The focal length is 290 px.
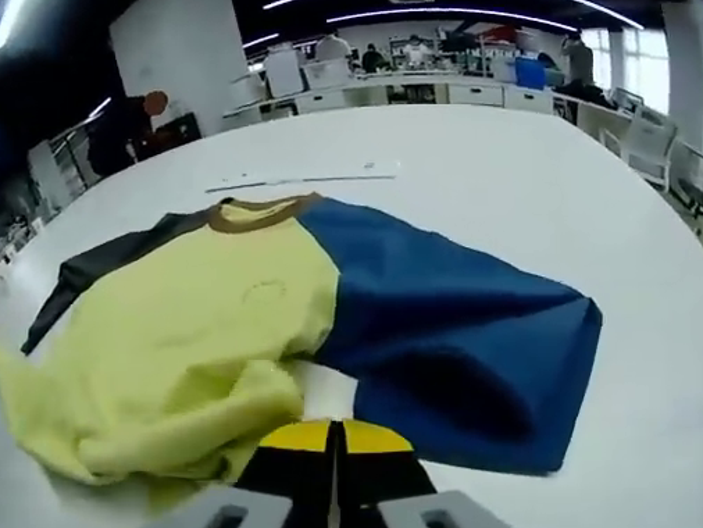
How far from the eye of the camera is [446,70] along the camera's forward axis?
4296mm

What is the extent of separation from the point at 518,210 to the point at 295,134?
0.560 meters

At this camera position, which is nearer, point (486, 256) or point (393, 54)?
point (486, 256)

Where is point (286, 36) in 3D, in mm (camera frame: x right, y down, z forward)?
(-1176, -4604, 4463)

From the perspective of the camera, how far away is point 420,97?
4.091 metres

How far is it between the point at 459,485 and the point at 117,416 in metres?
0.200

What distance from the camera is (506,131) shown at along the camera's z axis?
48.9cm

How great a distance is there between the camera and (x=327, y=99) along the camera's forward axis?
1.984 metres

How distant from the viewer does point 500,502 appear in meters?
0.079

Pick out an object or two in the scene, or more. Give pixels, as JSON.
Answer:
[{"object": "white round table", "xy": [663, 232]}]

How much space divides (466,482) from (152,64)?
11.052ft

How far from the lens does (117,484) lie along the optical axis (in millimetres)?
87

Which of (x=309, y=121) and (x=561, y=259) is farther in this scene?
(x=309, y=121)

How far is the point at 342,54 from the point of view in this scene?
3.465 meters

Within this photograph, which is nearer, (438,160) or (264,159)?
(438,160)

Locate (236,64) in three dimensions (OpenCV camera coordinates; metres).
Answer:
(-1.224, -2.278, 2.545)

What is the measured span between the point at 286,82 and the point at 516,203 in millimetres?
2349

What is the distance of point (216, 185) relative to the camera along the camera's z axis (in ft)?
1.436
